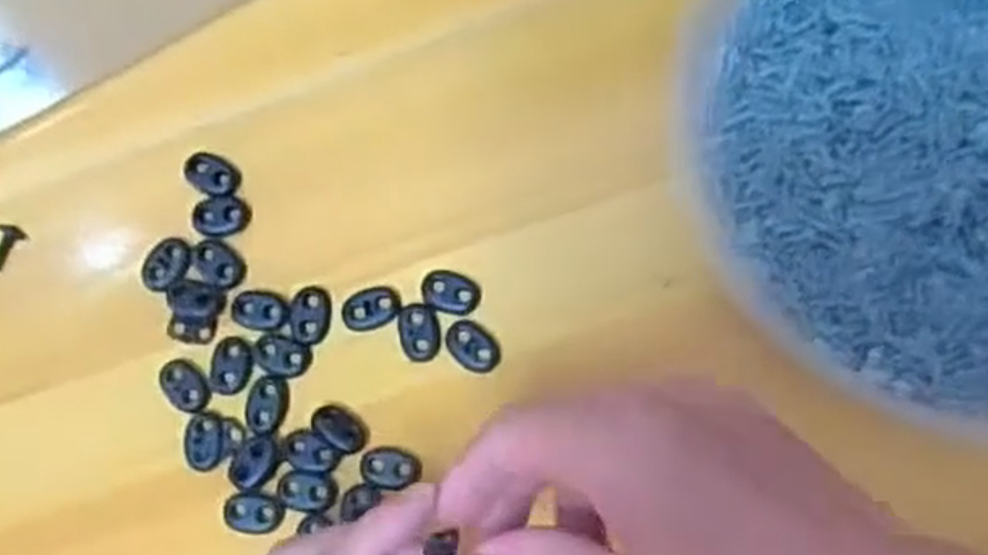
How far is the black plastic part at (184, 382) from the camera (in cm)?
41.1
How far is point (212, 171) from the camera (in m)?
0.42
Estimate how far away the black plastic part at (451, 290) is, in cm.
40.7
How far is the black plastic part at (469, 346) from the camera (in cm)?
40.4
